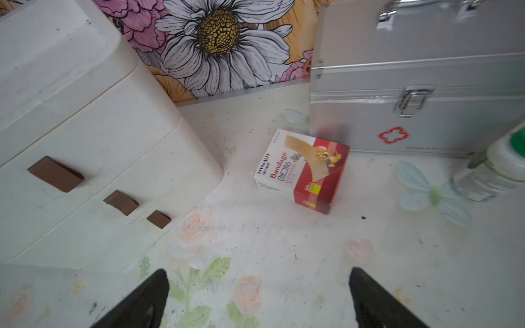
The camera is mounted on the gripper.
The side-to-side move that centers the gripper on the red-and-white bandage box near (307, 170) is seventy-seven millimetres to the right.
To be level with the red-and-white bandage box, the gripper must still advance two hundred three millimetres.
